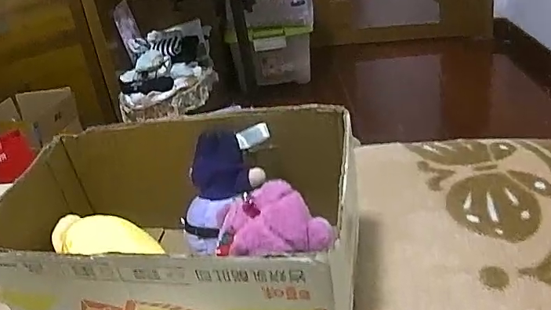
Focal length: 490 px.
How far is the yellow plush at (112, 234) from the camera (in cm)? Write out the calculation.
Real span ≈ 7.7 cm
Edge pixels: (51, 234), (150, 234)
Span in pixels = 150 − 51 = 99 px
Distance = focal length × real span / span in pixels = 490 × 7.7 / 99 = 38.1 cm
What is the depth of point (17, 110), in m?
1.449
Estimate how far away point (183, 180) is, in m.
0.395
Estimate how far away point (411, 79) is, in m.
1.636
